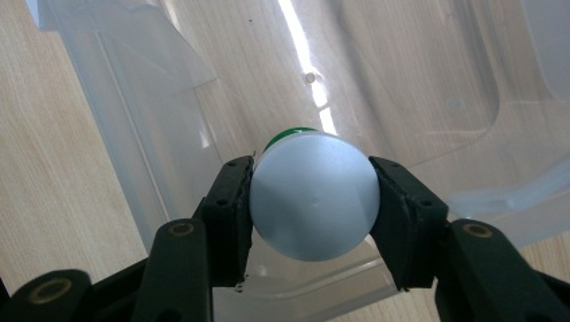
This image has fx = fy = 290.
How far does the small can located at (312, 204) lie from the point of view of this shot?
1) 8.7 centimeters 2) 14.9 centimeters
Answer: 1
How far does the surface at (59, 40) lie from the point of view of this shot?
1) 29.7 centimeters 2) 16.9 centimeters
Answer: 2
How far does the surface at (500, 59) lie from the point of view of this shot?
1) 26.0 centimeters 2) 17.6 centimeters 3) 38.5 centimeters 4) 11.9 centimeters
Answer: 2
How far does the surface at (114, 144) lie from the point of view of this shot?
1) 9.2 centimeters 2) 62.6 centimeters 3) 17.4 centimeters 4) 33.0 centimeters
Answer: 3
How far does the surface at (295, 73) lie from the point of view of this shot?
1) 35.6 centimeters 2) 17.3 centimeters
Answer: 2
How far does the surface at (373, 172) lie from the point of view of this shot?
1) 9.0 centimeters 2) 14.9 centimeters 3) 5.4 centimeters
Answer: 1
